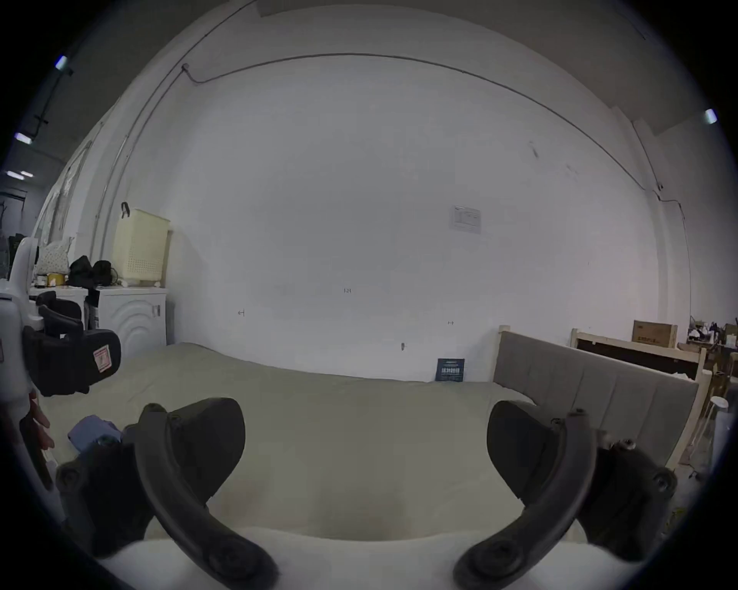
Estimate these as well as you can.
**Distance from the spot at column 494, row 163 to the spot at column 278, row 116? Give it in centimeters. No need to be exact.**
The distance is about 163 centimeters.

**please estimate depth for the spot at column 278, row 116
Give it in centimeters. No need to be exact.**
117 centimeters, roughly.

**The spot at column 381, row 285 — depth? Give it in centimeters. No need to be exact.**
Close to 120 centimeters.

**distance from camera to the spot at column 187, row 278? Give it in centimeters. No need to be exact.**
117 centimeters or so.

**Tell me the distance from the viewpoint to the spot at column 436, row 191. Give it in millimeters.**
1211 millimeters.

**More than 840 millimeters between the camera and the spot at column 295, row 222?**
Yes

